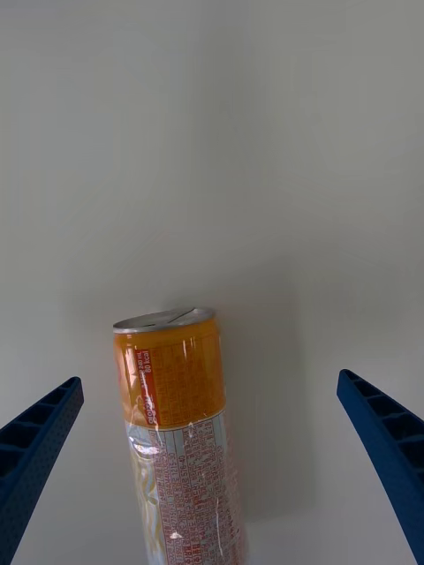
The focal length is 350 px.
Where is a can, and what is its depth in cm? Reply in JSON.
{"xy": [171, 381], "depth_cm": 14.9}
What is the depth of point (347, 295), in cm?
18.1
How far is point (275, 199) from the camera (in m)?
0.185
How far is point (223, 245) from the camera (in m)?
0.192
